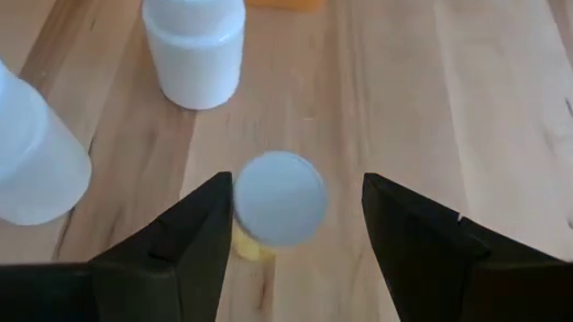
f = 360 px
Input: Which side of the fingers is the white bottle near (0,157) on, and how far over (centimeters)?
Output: left by 8.6
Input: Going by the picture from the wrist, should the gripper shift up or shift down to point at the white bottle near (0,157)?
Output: up
